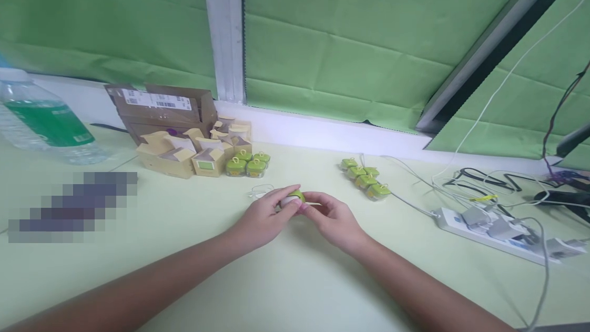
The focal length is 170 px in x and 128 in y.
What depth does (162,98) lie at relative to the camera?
15.78 inches

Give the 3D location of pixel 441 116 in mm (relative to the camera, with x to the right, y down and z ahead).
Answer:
(607, -271, 647)

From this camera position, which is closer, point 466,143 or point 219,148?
point 219,148

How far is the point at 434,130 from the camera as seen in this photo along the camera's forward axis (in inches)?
27.93

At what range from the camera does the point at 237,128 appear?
485mm

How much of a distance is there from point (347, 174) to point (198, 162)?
398mm

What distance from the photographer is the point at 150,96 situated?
39.7 centimetres

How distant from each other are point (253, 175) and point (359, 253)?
1.051 ft

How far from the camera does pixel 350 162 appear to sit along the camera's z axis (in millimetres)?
526

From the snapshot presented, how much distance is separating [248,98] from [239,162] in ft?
1.174

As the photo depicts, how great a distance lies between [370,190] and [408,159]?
43.0cm

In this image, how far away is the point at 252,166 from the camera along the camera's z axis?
1.440 feet

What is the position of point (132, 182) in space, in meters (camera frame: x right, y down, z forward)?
(-0.365, 0.048, 0.411)

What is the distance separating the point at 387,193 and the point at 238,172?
38.6 centimetres

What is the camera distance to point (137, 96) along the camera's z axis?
395 millimetres

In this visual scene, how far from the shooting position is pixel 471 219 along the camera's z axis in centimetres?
37.0

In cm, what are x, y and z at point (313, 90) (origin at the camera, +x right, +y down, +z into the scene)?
(6.8, -35.9, 59.4)

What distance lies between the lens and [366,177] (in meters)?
0.452

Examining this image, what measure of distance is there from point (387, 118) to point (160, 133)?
2.536 ft
